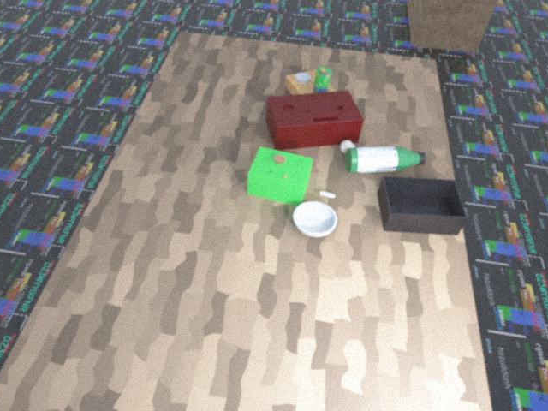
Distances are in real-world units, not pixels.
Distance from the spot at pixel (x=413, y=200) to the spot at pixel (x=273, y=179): 314 millimetres
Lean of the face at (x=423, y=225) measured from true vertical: 0°
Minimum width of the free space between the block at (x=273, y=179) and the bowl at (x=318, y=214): 12 millimetres
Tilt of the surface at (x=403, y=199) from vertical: 89°
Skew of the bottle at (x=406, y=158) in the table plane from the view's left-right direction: 6°
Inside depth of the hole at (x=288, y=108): 5 millimetres
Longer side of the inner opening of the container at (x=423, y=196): 147 millimetres
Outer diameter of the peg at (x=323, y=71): 39 millimetres
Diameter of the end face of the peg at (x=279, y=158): 24 millimetres
